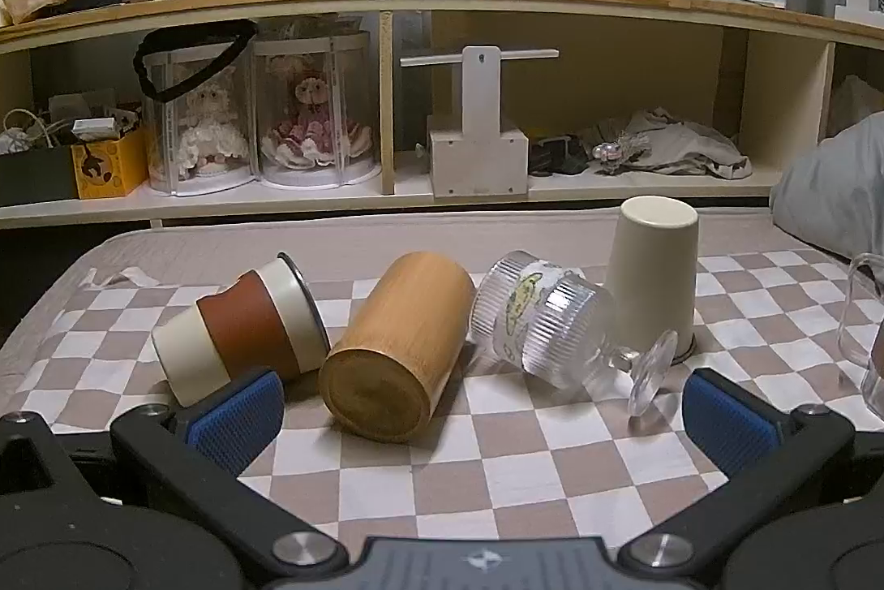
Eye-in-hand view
Looking through the camera, the brown-and-white checkered cloth is about 13 inches away.
A string stretched from the brown-and-white checkered cloth at (513, 457) to the wooden cup at (383, 381) would measure 3 inches.
The z-distance from the camera to the wooden cup at (383, 381) is 13 inches.
